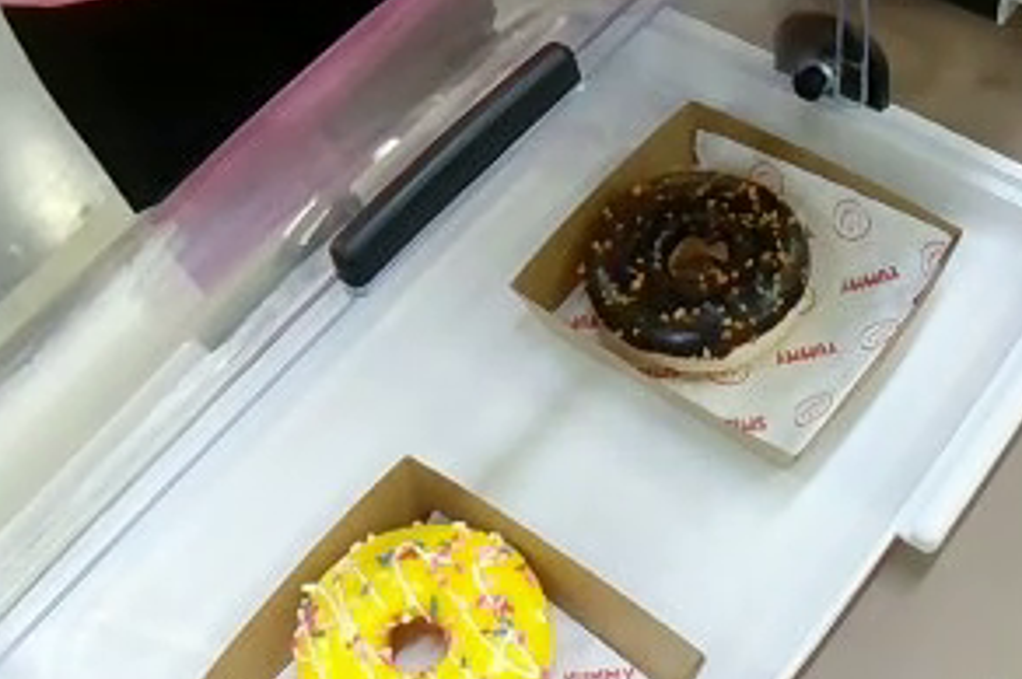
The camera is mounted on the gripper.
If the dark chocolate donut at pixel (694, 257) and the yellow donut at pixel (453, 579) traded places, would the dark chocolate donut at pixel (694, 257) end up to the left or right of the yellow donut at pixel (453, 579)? Left.
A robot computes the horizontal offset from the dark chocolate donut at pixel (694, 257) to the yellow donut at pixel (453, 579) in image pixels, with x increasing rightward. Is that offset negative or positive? Negative.
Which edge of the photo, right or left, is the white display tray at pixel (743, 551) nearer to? Right.
